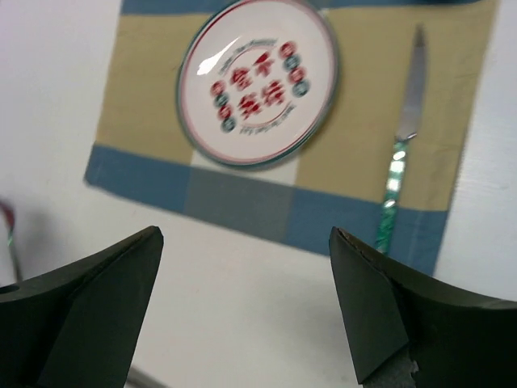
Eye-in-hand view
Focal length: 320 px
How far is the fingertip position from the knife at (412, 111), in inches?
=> 9.4 inches in a straight line.
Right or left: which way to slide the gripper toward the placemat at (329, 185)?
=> That's right.
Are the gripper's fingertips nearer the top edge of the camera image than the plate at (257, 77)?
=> Nope.
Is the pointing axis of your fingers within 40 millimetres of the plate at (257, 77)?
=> nope
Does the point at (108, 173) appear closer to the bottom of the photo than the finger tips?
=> Nope.
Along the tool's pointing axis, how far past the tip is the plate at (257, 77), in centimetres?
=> About 26.2 centimetres.
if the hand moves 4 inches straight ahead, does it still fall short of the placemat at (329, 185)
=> yep
